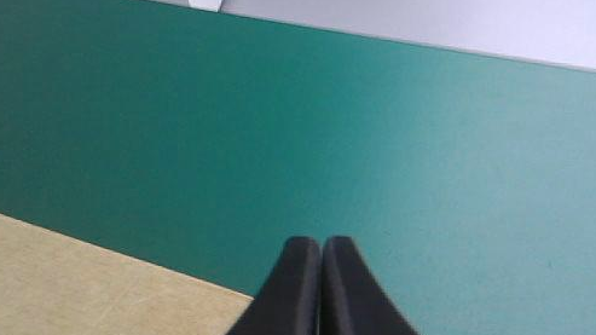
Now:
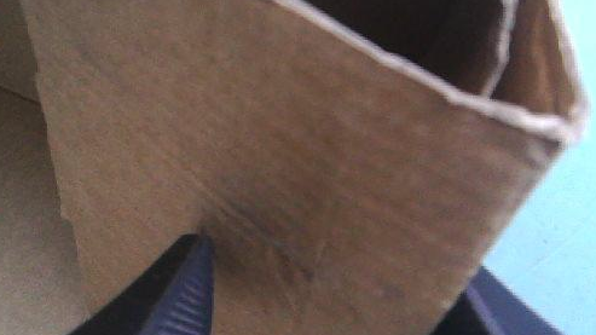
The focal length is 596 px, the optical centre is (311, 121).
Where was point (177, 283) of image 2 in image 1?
on the gripper
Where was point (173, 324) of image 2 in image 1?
on the gripper
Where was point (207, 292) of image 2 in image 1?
on the gripper
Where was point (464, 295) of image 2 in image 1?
on the gripper
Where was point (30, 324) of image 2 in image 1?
out of view
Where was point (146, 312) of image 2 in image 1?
on the gripper
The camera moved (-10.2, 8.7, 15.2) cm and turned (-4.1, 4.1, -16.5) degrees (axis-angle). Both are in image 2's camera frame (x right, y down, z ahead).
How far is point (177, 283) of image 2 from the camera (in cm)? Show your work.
Same point in image 1: it moves with the camera, so can't triangulate
Depth by eye ≈ 9.6 cm
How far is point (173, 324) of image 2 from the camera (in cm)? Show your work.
Same point in image 1: it moves with the camera, so can't triangulate
Depth by eye ≈ 9.2 cm
